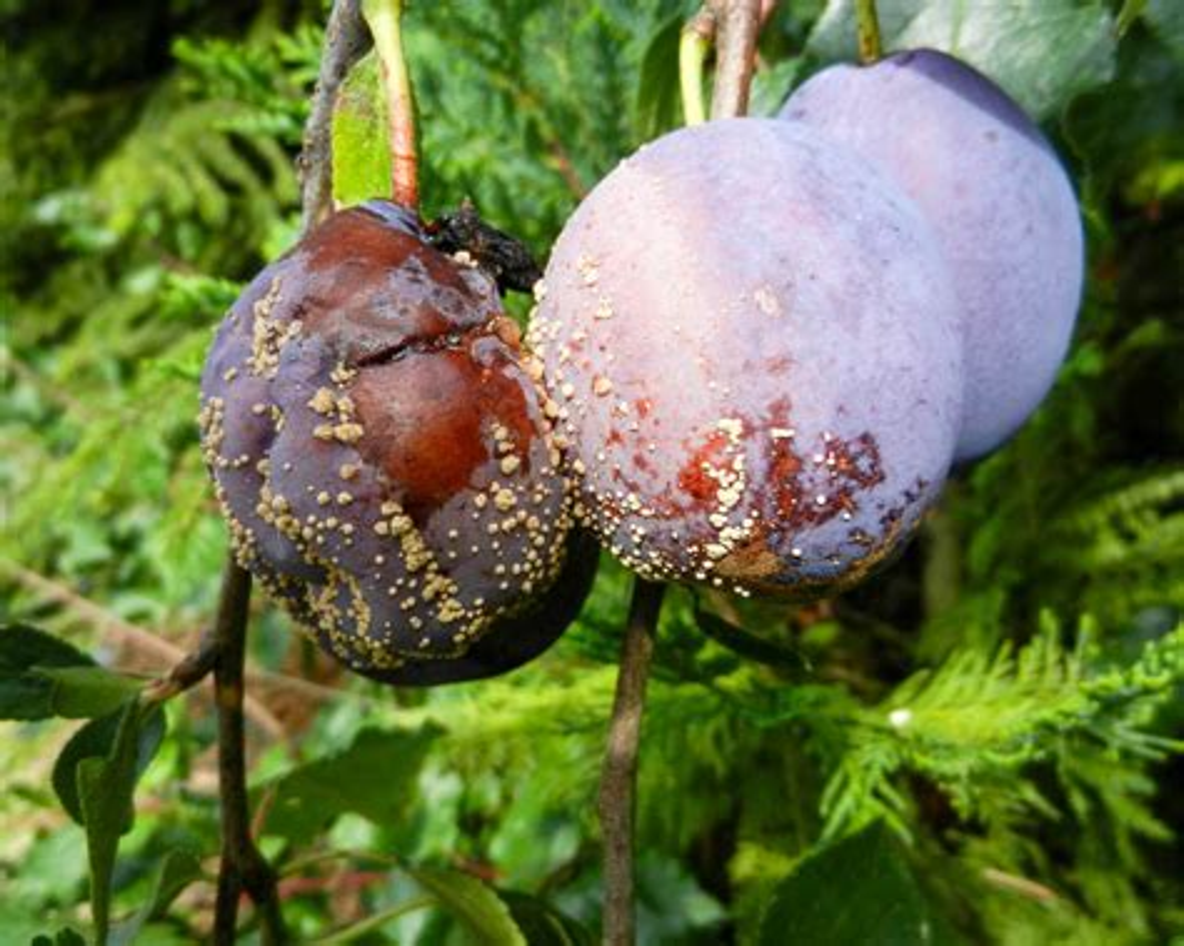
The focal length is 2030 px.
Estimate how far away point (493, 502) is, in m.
0.180
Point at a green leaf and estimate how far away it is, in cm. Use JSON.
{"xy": [350, 785], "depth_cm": 25.3}
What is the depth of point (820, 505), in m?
0.176
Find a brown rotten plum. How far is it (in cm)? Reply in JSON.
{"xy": [393, 458], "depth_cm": 17.7}
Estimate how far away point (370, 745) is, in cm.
25.0
